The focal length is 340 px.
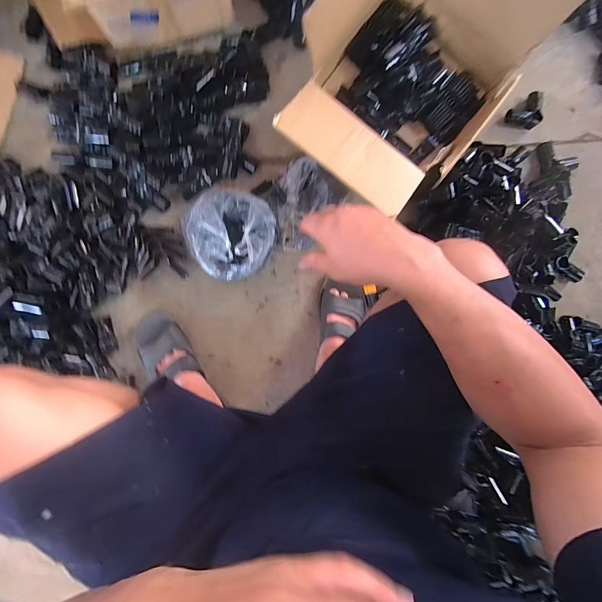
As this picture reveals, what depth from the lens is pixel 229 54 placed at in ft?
2.533

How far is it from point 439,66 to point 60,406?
3.074ft

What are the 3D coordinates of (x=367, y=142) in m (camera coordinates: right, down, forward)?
(0.137, -0.324, 0.691)

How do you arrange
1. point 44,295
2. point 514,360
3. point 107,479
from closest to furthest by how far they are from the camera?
point 514,360
point 107,479
point 44,295

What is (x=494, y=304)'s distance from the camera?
1.064ft

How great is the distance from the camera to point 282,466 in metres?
0.416

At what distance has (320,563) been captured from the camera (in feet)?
0.647

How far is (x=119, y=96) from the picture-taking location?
2.448 feet

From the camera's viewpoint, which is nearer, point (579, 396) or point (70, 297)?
point (579, 396)

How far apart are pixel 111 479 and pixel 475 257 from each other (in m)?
0.469

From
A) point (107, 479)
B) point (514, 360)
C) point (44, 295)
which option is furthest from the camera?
point (44, 295)

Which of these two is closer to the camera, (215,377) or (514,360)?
(514,360)

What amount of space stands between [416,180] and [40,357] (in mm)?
847

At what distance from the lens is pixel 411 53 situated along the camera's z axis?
29.30 inches

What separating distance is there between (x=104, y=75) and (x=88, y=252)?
15.64 inches

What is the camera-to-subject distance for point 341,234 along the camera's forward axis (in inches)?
13.77

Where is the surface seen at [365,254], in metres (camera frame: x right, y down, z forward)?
(0.064, -0.046, 0.338)

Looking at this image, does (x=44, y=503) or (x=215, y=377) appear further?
(x=215, y=377)

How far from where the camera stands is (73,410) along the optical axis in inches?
13.78

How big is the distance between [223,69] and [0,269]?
0.641 metres

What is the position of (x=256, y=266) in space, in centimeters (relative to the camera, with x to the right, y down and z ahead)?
(-9.8, -7.5, 73.4)

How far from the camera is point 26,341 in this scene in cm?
66.3

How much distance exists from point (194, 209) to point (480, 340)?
62.7 centimetres
